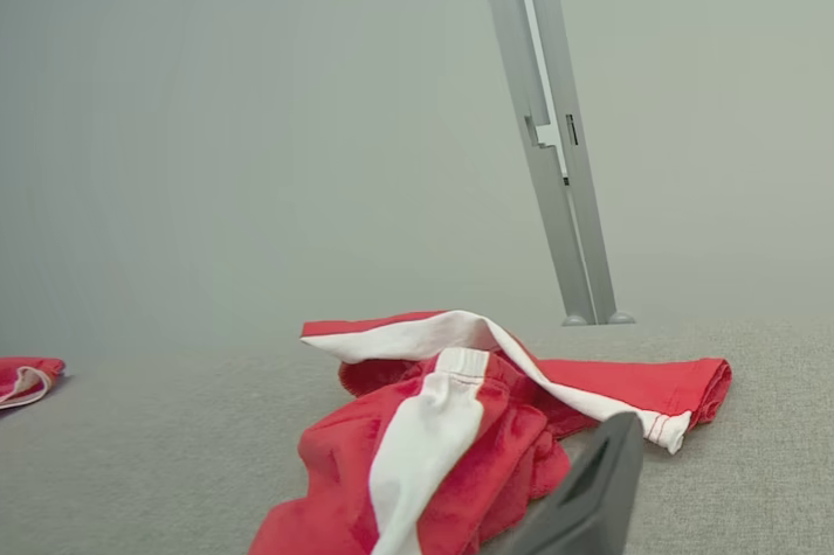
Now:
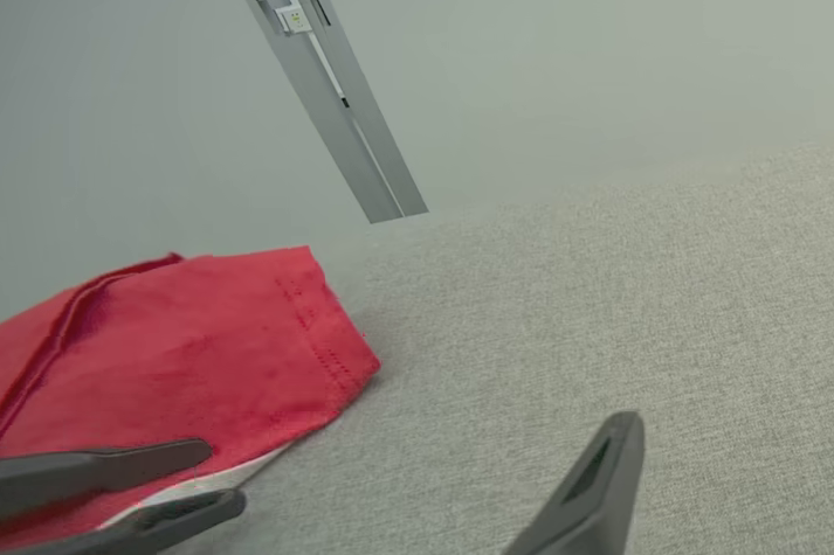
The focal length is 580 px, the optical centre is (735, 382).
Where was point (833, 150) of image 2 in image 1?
out of view
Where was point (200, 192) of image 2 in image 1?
[435, 260]
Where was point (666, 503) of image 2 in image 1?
out of view
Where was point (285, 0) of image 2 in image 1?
[546, 120]
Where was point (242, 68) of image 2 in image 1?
[497, 169]
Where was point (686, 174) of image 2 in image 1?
out of view
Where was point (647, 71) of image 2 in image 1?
[833, 215]
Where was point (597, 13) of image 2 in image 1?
[799, 162]
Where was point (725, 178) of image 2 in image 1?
out of view
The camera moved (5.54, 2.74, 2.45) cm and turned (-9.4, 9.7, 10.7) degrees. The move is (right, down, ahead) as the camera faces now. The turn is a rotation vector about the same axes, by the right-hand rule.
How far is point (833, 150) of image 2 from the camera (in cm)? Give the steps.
In image 1: out of view, so can't triangulate
Depth ≈ 42.1 cm
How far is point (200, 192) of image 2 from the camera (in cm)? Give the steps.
In image 1: (435, 260)
Lens distortion: too large to triangulate
Depth ≈ 66.2 cm
